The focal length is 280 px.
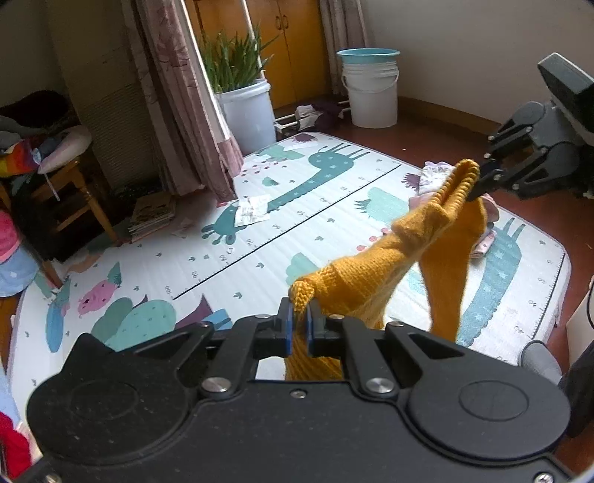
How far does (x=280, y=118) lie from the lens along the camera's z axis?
155.2 centimetres

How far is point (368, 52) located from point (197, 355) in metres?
1.712

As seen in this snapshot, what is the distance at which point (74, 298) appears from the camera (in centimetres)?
80.1

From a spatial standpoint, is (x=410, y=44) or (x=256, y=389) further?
(x=410, y=44)

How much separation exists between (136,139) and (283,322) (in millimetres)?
1429

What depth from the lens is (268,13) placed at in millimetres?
1248

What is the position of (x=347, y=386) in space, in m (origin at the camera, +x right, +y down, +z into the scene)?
(0.012, 0.036, 0.061)

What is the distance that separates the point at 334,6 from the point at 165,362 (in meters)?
2.009

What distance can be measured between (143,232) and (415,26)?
1.809 meters

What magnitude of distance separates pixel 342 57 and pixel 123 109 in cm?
116.5

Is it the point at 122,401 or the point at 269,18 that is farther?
the point at 269,18

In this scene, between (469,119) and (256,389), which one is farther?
(469,119)

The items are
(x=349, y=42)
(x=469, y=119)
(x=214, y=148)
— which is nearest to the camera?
(x=214, y=148)

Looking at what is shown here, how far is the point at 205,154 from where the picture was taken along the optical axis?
795 millimetres

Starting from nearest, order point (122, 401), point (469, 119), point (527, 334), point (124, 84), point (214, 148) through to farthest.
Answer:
point (122, 401) < point (527, 334) < point (214, 148) < point (124, 84) < point (469, 119)

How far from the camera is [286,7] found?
4.171 ft

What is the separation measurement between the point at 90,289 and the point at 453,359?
114.4 centimetres

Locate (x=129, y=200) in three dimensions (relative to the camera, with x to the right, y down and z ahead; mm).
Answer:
(-856, -202, 1196)

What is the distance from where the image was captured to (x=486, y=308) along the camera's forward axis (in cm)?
53.0

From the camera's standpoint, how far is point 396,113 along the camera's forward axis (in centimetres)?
139.6

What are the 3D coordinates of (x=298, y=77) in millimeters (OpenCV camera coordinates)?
(1, -1066, 1585)

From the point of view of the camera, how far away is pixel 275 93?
1575mm

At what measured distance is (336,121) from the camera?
152.8 centimetres
